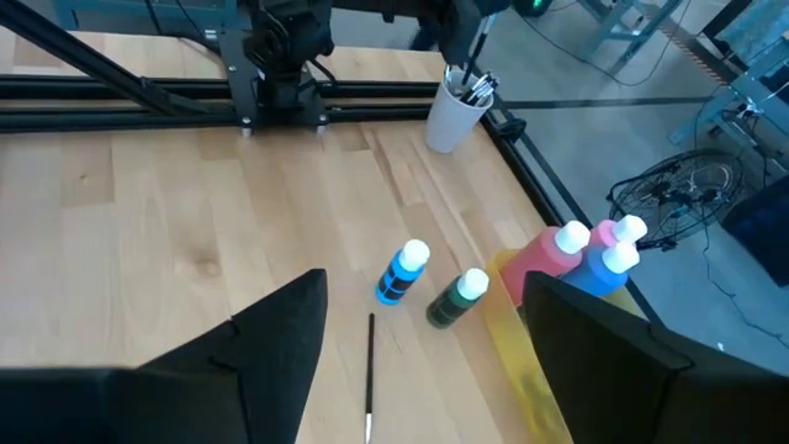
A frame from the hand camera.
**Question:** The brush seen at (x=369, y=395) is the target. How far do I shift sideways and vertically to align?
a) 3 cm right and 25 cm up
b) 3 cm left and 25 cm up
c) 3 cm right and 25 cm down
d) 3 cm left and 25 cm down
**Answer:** d)

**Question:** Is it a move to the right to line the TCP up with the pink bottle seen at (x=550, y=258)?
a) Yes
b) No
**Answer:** a)

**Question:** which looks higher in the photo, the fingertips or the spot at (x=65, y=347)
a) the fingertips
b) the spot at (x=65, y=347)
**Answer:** a)

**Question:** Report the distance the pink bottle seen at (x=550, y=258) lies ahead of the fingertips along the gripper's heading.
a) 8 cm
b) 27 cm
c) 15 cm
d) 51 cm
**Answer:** b)

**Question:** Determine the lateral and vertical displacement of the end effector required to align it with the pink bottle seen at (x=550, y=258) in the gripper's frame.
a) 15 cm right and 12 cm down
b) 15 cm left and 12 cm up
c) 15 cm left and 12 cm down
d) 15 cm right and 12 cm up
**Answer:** a)

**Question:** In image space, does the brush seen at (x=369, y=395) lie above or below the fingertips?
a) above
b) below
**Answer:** b)

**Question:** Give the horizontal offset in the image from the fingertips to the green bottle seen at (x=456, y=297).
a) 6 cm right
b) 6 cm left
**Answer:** a)

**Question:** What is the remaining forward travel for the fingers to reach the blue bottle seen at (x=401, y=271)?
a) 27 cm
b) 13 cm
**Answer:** a)

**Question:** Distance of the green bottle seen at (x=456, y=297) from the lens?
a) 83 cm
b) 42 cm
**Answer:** b)

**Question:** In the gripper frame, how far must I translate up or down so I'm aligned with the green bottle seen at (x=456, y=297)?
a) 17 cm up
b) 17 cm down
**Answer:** b)

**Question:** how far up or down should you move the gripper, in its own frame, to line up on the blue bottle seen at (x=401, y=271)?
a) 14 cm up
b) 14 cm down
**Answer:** b)

